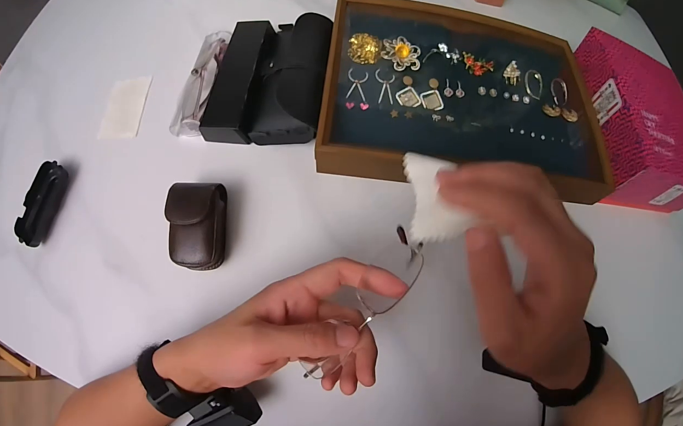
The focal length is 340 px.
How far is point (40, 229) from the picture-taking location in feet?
0.947

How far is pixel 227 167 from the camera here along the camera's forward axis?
338 millimetres

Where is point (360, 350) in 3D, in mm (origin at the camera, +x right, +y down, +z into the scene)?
(13, 87, 199)

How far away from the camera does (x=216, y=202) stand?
28.5cm

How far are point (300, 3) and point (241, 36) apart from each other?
0.130 m

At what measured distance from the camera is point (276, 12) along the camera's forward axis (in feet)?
1.354

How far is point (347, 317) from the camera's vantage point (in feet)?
0.709

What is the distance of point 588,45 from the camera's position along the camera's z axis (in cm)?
33.0

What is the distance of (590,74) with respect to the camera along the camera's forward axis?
1.103ft

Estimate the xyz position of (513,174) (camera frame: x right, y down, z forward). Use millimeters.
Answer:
(88, -18, 155)

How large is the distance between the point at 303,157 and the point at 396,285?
0.190m

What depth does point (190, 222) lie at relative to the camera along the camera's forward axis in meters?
0.276

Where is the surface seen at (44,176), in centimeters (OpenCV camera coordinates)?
(-37.9, -3.8, 30.3)

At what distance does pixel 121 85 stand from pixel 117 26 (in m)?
0.170

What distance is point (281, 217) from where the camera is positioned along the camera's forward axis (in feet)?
1.070
